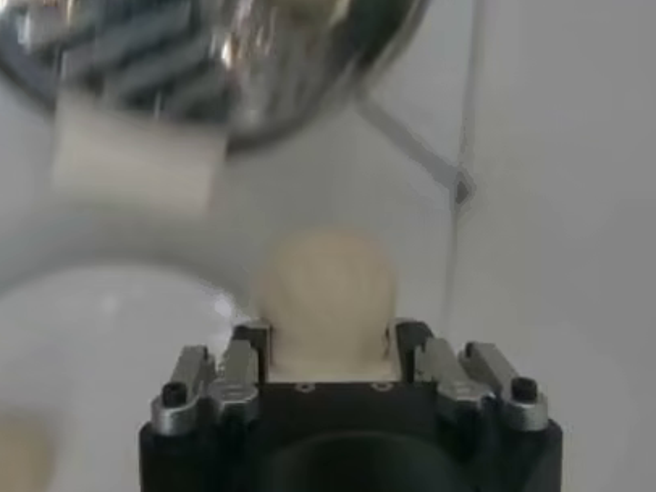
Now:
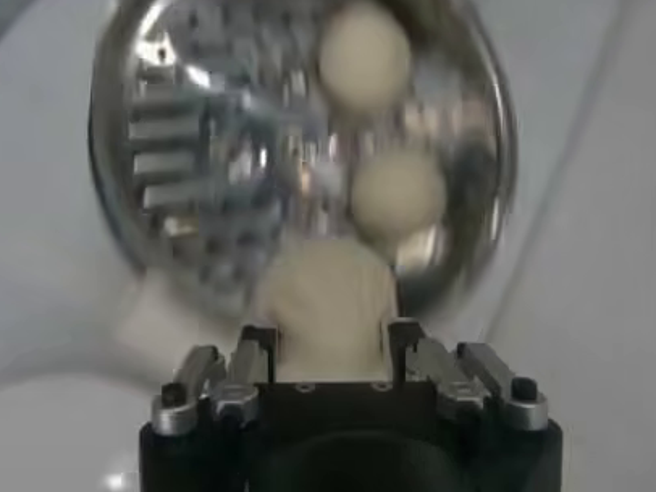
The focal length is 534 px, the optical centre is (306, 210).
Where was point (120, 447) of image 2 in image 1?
[138, 333]
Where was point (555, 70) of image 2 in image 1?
out of view
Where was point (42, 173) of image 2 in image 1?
out of view
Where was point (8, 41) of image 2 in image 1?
out of view
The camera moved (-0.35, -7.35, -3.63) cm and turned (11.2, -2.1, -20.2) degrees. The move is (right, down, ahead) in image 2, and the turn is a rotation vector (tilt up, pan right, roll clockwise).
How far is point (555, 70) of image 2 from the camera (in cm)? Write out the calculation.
Same point in image 1: out of view, so can't triangulate
Estimated depth ≈ 71.4 cm
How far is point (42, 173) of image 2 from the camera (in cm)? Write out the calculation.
Same point in image 1: out of view, so can't triangulate
Estimated depth ≈ 47.5 cm
